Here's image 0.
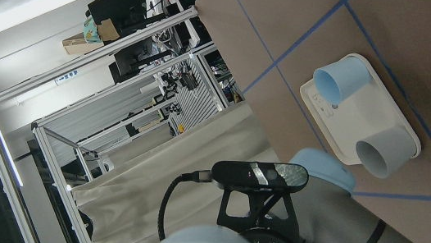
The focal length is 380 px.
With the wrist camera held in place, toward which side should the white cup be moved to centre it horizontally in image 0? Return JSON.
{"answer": "left"}
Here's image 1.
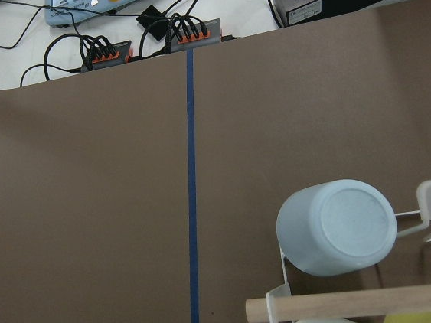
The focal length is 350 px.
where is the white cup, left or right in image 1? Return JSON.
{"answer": "right"}
